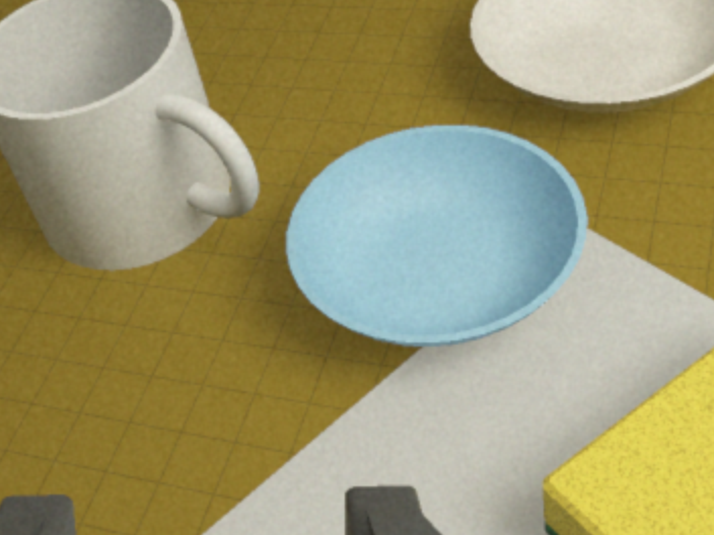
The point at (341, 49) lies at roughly 52 centimetres from the camera.
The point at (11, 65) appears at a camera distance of 44 centimetres.
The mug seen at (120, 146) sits 40 centimetres from the camera.
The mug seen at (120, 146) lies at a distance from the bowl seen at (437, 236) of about 12 centimetres.
